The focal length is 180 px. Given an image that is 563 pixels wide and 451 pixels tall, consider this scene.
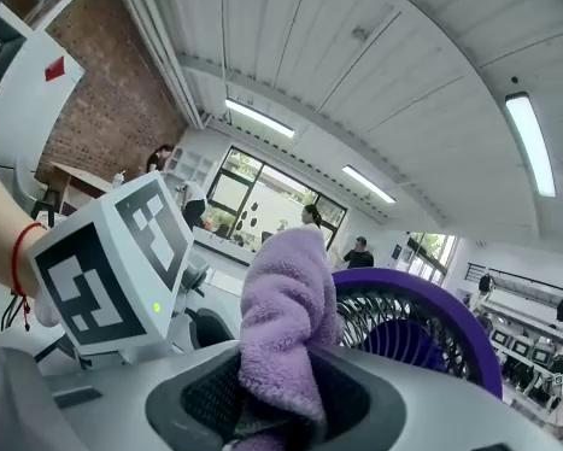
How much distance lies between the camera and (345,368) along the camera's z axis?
0.06m

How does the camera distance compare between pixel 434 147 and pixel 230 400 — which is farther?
pixel 434 147

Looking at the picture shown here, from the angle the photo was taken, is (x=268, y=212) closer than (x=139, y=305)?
No

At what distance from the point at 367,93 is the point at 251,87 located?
61.50 inches

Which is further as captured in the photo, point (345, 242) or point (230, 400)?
point (345, 242)

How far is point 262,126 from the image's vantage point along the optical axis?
141.78 inches

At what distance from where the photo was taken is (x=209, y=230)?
433.5 cm

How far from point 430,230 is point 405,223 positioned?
0.72 meters

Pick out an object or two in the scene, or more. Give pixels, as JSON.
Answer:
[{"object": "cloth", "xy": [286, 303]}]

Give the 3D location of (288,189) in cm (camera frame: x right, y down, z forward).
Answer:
(18.1, -89.1, 454.4)

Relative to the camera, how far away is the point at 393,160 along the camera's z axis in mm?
2646

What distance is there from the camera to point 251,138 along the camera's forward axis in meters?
4.16

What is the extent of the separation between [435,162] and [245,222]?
3986mm

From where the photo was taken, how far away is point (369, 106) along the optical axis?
1.97 metres

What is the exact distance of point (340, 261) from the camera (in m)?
4.28

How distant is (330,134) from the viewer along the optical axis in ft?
8.46

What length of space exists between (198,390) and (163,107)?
4.13 m

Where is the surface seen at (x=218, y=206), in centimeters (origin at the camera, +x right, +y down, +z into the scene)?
(-153.2, -47.8, 434.3)
